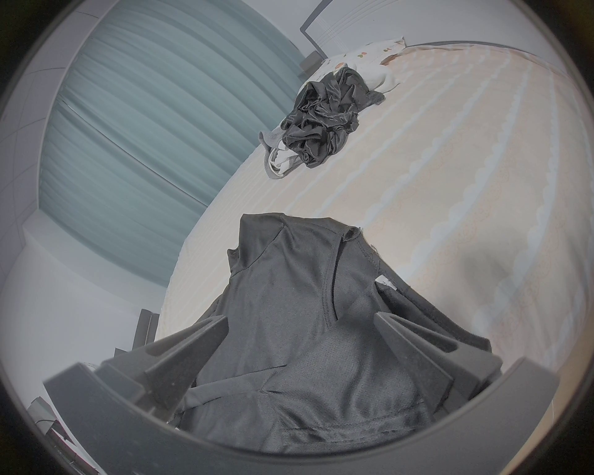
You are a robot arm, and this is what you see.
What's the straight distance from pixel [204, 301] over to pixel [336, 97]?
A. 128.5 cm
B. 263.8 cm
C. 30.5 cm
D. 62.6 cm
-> D
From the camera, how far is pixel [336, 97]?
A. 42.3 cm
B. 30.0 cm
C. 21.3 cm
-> B
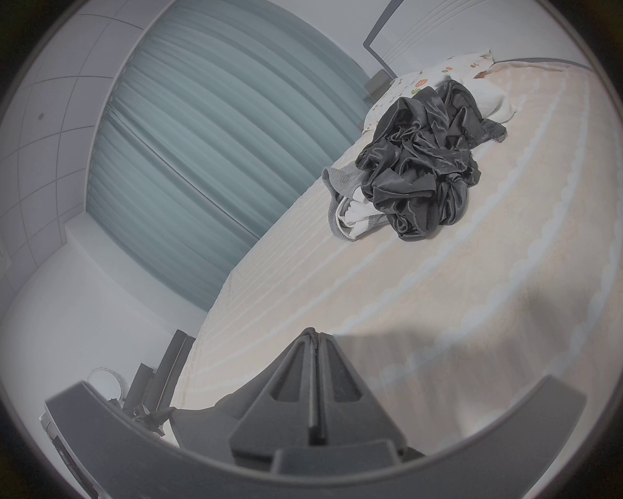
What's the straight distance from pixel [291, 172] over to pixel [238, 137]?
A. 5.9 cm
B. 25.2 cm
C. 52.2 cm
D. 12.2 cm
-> C
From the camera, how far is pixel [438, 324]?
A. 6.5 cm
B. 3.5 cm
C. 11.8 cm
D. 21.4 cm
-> C
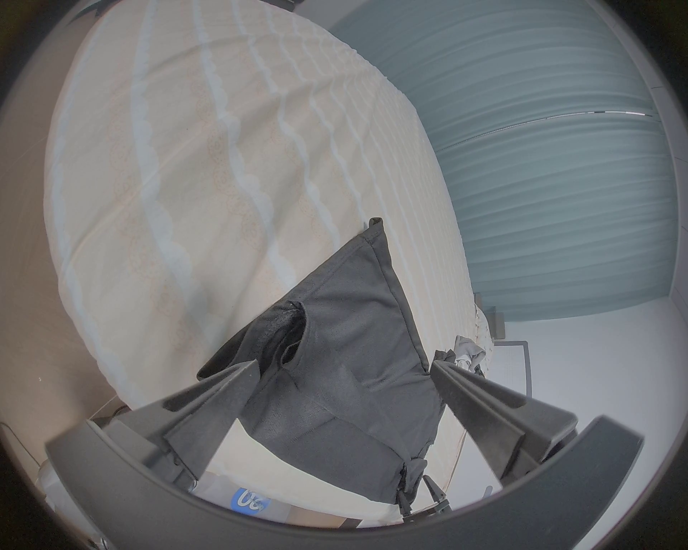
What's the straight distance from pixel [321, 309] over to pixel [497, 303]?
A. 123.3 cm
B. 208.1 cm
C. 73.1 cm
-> B
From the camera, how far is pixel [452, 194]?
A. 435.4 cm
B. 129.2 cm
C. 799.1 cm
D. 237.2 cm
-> B
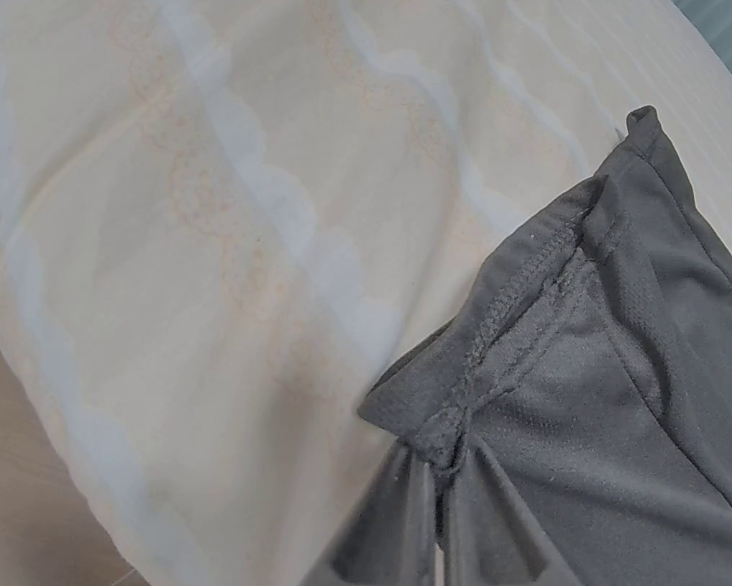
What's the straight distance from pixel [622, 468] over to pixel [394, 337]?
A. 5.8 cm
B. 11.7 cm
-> B
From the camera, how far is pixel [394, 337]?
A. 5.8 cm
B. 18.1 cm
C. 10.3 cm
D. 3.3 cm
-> C
